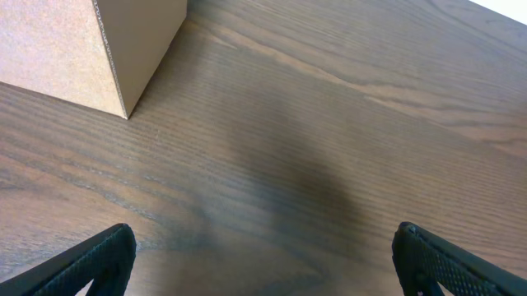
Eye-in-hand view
gripper line to the box near 83,46, vertical (wrist cam) (cm; count down as positive) = -6
sideways move to the box near 83,46 (cm; count right as positive) = -9
forward reach from the fingertips to the box near 83,46 (cm) = 8
